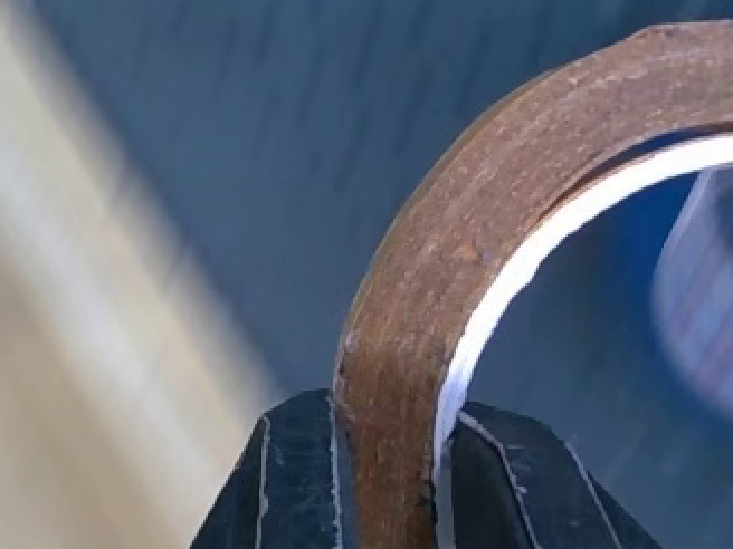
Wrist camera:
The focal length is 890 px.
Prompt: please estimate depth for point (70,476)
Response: Estimated at 26.4 cm.

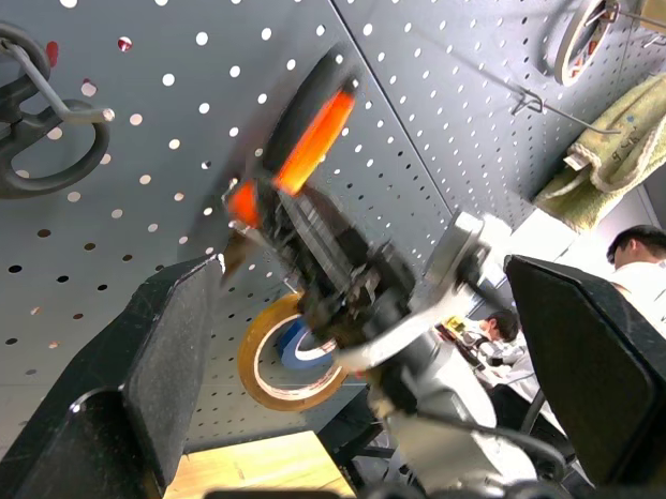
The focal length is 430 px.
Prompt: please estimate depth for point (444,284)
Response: Estimated at 19.4 cm.

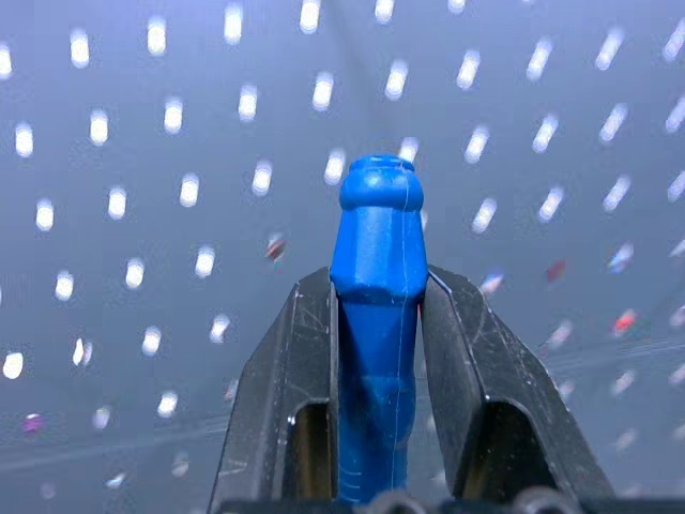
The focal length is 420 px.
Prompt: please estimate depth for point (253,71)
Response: Estimated at 13.2 cm.

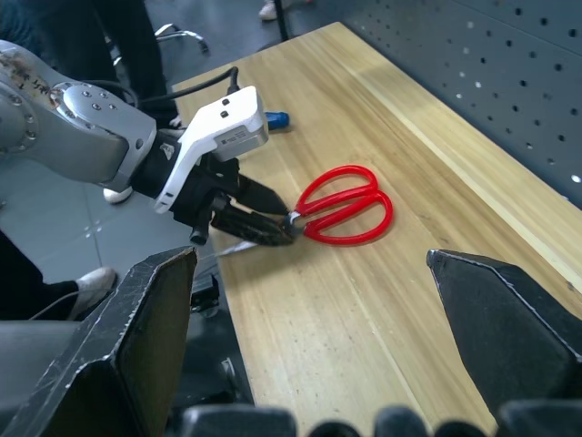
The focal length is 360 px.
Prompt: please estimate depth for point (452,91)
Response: Estimated at 39.1 cm.

